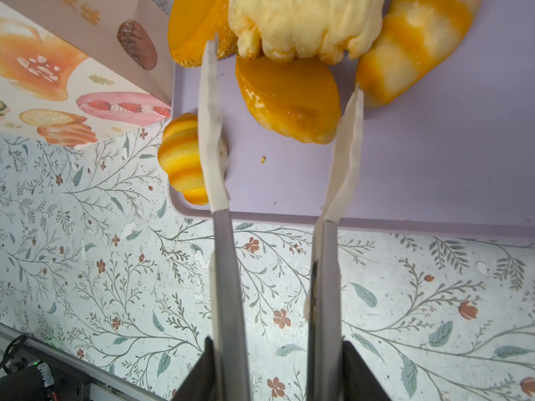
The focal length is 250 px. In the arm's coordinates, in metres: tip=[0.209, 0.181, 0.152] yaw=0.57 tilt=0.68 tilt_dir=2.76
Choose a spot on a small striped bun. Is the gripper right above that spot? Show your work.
Small striped bun: at (179, 159)
Spot straight below the gripper: (279, 355)
Gap right in the picture ~ -0.143 m
Gap up in the picture ~ 0.108 m
Picture right, in the arm's axes = (cos(yaw), sin(yaw)) = (cos(0.57), sin(0.57)) = (0.842, 0.540)
Picture up, in the arm's axes = (-sin(yaw), cos(yaw)) = (-0.540, 0.842)
Move = gap right * picture right + gap up * picture up = -0.143 * (0.842, 0.540) + 0.108 * (-0.540, 0.842) = (-0.179, 0.014) m
New position = tip + move = (0.209, 0.181) + (-0.179, 0.014) = (0.030, 0.195) m
Distance to move = sqrt((-0.179)**2 + 0.014**2) = 0.180 m
Lined up (within 0.02 m)? 0.180 >= 0.02, so no
